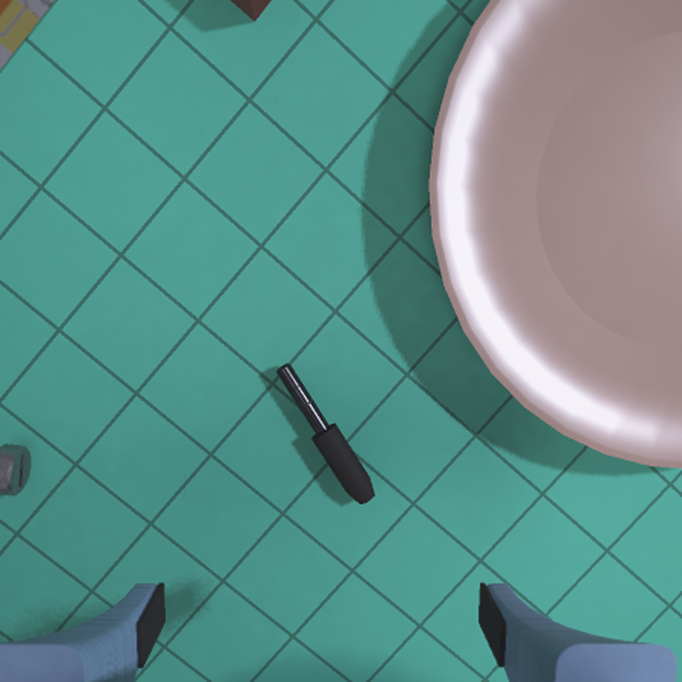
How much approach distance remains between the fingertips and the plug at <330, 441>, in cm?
~8.0cm.
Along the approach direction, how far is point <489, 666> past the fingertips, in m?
~0.092m.
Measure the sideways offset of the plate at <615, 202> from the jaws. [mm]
Right: 111mm.
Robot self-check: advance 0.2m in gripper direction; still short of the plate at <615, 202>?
No.
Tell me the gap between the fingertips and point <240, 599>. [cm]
~10.6cm.
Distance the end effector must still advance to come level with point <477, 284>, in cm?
~7.5cm.
